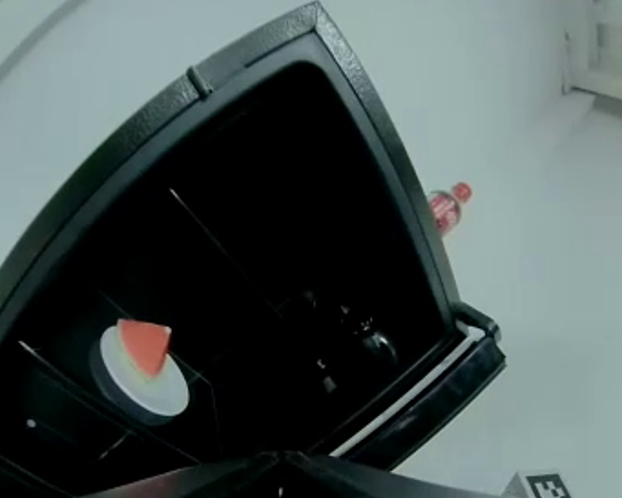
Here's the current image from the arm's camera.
depth of the plate at (141, 376): 29 cm
front-most of the spot at (123, 134), the spot at (349, 110): the spot at (123, 134)
the spot at (466, 451) distance to camera: 48 cm
the spot at (435, 374) distance to camera: 29 cm
d(the plate at (141, 376), the spot at (435, 374)): 37 cm
estimated 3D distance, the spot at (349, 110) to the spot at (123, 134): 16 cm
